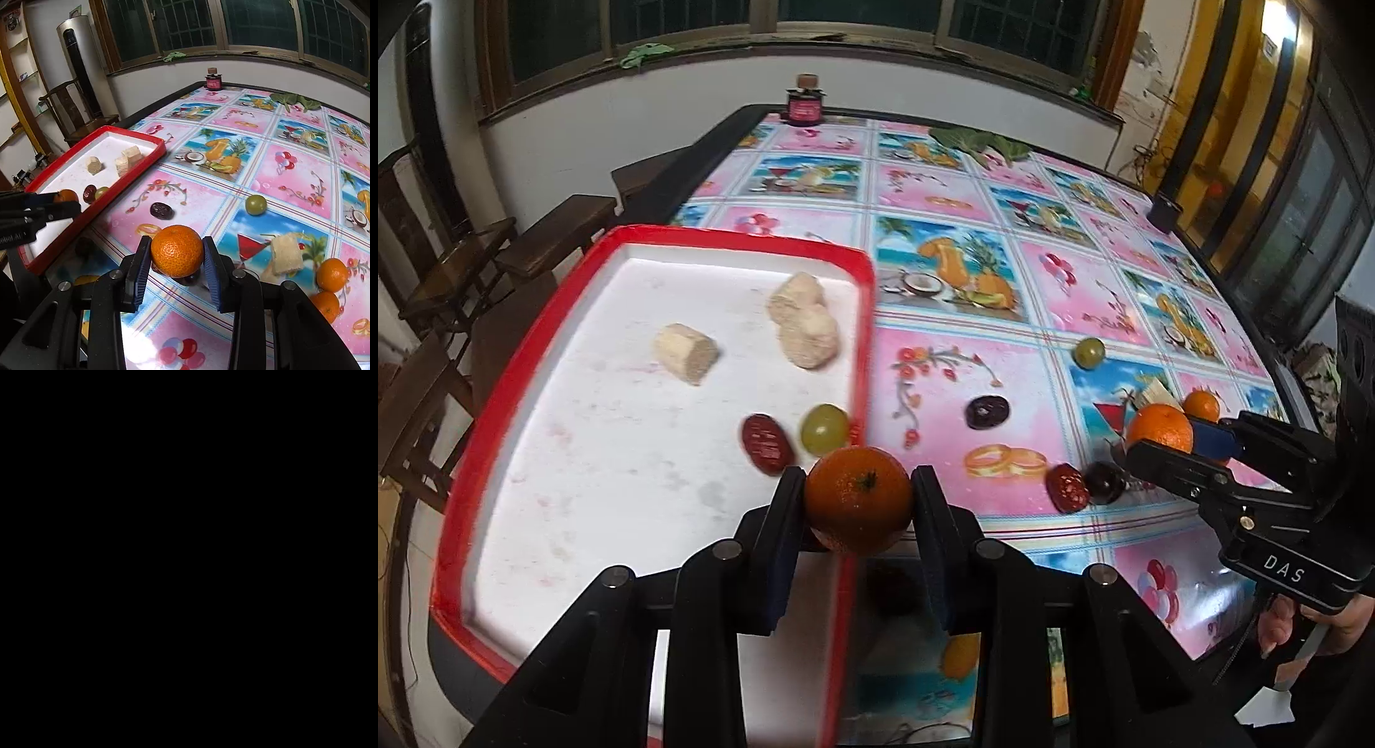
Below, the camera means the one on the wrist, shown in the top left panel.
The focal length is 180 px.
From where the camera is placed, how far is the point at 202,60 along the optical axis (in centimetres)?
115.8

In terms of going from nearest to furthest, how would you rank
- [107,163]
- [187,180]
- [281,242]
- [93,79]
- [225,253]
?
1. [281,242]
2. [225,253]
3. [187,180]
4. [107,163]
5. [93,79]

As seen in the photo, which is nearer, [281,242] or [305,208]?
[281,242]

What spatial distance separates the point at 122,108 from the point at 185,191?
212.0 centimetres

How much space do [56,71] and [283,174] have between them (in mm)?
2134

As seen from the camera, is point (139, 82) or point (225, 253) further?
point (139, 82)

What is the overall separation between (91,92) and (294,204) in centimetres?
195.1

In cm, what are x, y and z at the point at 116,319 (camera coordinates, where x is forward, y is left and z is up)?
(4.7, 2.5, -5.0)

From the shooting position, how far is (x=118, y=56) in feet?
5.02

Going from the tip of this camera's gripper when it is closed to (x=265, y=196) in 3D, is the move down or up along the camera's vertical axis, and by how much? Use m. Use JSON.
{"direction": "up", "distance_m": 0.031}

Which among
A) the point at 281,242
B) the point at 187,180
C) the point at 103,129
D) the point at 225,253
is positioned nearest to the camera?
the point at 281,242

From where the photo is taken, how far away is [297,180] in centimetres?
22.0

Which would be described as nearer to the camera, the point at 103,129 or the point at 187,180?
the point at 187,180

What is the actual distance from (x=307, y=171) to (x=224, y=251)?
189 mm

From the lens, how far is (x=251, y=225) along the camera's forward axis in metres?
0.18

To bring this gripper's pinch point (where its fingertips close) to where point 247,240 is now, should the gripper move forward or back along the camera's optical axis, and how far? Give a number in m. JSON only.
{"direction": "forward", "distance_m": 0.046}

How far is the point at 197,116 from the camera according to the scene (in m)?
0.41

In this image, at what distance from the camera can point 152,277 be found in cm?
15.7

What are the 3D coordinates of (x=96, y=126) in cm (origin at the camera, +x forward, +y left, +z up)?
(137.7, 79.0, 54.4)

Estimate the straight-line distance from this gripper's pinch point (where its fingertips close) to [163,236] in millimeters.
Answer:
24

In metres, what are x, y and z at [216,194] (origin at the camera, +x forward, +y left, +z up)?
(0.226, -0.041, -0.012)

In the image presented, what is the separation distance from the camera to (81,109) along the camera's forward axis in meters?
1.49

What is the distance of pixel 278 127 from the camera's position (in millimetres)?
332

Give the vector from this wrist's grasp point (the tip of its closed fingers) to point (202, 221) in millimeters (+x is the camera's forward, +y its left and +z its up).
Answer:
(74, -26, 3)

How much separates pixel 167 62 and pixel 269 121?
138.8 cm

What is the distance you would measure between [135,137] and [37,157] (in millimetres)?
1685

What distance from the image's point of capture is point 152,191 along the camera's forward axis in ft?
0.81
